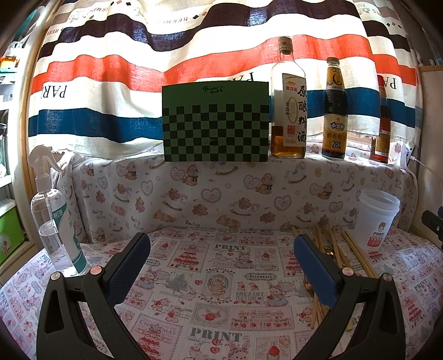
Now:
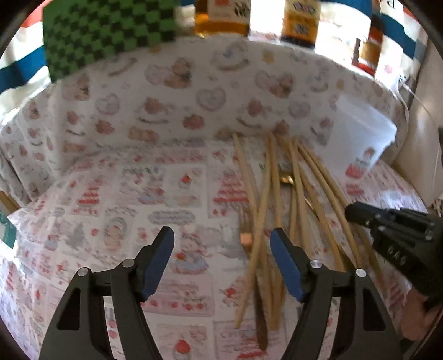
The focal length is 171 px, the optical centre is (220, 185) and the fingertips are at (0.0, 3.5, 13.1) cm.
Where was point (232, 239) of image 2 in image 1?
[300, 287]
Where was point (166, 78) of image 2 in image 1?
[256, 185]
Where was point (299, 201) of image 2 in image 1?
[338, 264]
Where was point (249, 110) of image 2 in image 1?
[304, 210]
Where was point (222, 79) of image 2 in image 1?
[290, 189]
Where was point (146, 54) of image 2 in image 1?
[246, 166]
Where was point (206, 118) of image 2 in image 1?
[277, 216]
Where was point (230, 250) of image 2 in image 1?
[300, 293]
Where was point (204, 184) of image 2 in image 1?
[278, 258]
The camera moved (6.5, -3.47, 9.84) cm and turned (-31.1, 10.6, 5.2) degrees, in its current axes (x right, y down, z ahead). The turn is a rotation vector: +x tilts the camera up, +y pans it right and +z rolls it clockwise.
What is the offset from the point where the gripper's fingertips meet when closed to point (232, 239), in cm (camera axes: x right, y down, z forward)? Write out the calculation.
Match in image 1: (300, 287)
Lens distortion: too large to triangulate
Depth ≈ 14.2 cm
Right of the camera ≈ 1.0 cm
Down from the camera ≈ 4.7 cm
From the fingertips = (right, down, depth) - fingertips = (1.0, 4.7, 14.2) - (0.0, 3.5, 13.1) = (1.0, 1.2, 1.1) cm
Between the fingers? maybe
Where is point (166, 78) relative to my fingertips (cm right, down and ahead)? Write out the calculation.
Match in image 1: (256, 185)
Lens distortion: too large to triangulate
Depth ≈ 16.0 cm
Right of the camera ≈ -6.2 cm
Down from the camera ≈ -12.2 cm
From the fingertips = (right, down, depth) - fingertips = (-6.2, -12.2, 16.0) - (0.0, 3.5, 13.1) = (-6.2, -15.7, 2.9) cm
Between the fingers? no
